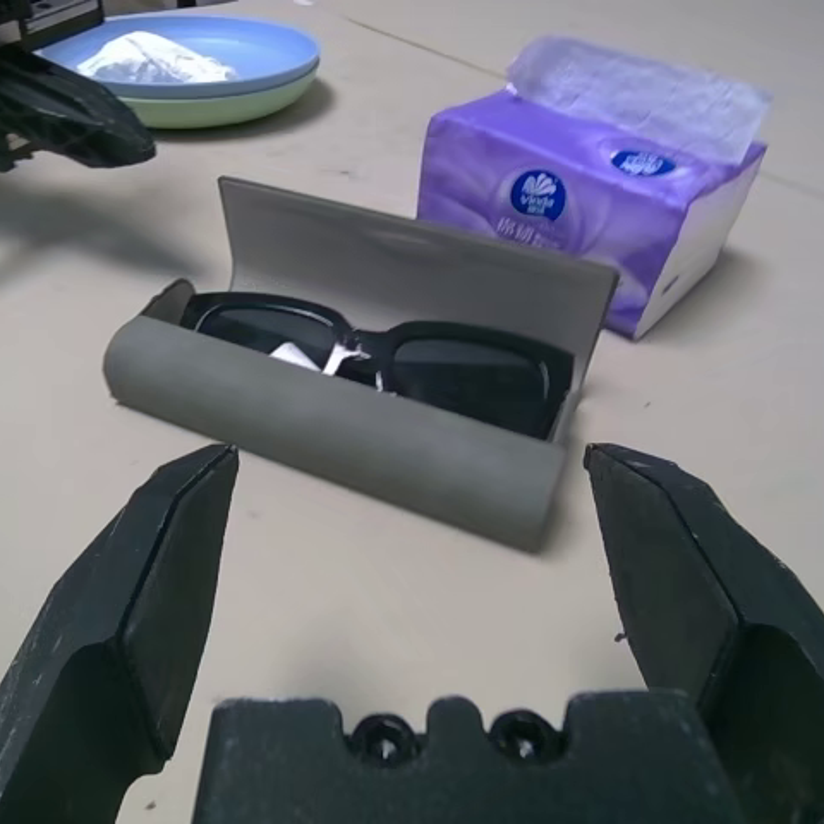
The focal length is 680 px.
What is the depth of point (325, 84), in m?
0.53
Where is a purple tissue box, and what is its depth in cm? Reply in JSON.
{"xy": [514, 170], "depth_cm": 28.4}
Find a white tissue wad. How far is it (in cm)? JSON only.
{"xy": [697, 112], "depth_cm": 26.9}
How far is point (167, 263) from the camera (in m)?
0.32
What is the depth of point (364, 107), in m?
0.49
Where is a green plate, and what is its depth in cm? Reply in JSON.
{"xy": [198, 112], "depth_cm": 41.8}
